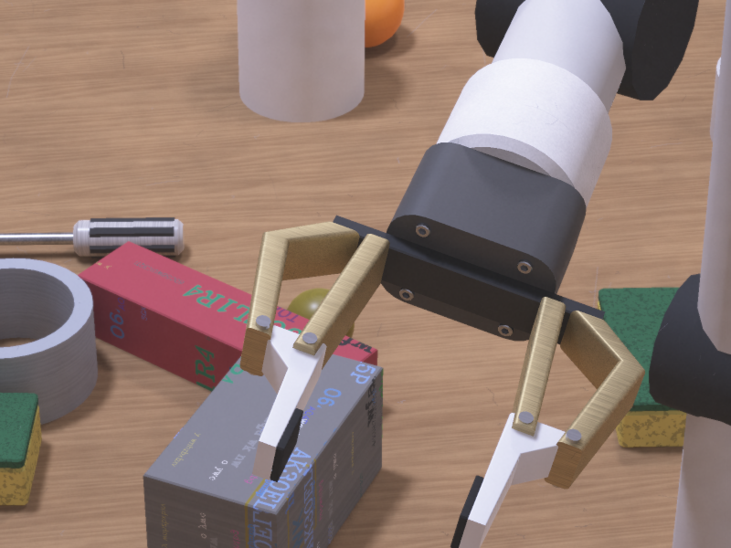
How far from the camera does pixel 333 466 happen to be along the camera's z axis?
113.0 cm

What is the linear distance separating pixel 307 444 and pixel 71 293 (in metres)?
0.208

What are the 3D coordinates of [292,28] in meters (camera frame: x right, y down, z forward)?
(-0.047, -0.158, 1.465)

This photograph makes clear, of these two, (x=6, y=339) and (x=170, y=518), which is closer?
(x=170, y=518)

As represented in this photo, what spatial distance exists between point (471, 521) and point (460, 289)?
0.318ft

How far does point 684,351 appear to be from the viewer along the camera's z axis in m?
0.937

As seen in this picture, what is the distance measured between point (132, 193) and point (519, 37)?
2.219 ft

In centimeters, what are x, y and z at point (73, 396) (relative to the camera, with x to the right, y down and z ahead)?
(-15.9, 6.7, 123.9)

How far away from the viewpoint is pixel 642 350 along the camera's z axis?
1241 millimetres

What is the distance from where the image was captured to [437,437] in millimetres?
1226

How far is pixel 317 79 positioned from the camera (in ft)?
4.879

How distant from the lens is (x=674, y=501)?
1183mm

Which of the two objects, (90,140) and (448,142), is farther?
(90,140)

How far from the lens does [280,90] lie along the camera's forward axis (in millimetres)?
1492

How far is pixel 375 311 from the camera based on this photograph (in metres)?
1.323

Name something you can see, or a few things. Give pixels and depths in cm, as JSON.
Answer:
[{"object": "box", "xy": [252, 509], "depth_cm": 107.4}]

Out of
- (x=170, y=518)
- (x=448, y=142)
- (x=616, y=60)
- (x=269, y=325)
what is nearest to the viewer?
(x=269, y=325)

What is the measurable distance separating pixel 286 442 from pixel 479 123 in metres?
0.142
